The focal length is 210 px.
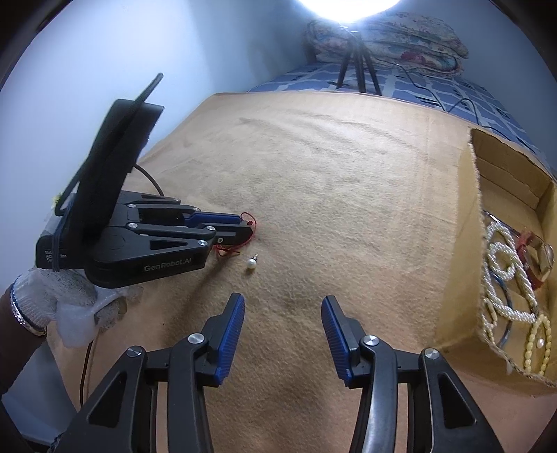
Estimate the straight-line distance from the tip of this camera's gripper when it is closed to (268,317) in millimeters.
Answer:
33

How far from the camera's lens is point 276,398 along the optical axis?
11.8cm

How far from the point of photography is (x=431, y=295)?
0.132 m

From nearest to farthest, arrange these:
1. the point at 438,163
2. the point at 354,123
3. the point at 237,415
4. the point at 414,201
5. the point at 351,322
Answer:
the point at 351,322, the point at 237,415, the point at 414,201, the point at 438,163, the point at 354,123

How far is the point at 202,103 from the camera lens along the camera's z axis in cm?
48.5

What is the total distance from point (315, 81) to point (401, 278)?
2.128 ft

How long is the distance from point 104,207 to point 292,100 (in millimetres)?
439

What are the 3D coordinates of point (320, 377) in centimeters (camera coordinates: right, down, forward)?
(2.7, 9.1, 12.1)

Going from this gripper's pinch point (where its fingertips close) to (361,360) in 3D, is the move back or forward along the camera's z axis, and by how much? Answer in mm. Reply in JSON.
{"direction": "back", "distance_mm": 58}

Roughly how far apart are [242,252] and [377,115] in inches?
12.73

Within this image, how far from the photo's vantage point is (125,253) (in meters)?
0.094

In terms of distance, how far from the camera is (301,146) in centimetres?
27.5

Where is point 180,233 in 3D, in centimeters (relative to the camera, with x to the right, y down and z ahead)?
(-6.8, -0.6, 13.8)

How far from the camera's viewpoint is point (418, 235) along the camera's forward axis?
16.4 centimetres

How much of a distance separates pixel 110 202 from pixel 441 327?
0.720 feet

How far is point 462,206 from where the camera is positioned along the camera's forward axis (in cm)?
15.4

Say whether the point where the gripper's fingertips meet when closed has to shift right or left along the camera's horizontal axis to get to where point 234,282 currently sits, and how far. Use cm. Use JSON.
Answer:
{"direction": "left", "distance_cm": 3.9}

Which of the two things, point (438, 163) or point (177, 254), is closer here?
point (177, 254)

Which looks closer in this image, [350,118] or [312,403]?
[312,403]

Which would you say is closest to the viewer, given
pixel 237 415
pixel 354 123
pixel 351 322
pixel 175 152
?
pixel 351 322

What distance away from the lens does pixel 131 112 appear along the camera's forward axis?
0.238 ft

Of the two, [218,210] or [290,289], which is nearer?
[290,289]

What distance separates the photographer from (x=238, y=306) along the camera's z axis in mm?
107

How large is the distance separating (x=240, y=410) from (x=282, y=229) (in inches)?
6.23

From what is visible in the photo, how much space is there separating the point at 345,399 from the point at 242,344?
84mm

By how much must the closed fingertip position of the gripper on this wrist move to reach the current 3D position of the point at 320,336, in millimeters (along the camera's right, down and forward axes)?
(28, 29, 8)

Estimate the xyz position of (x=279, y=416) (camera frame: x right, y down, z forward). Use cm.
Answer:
(0.0, 11.8, 11.0)
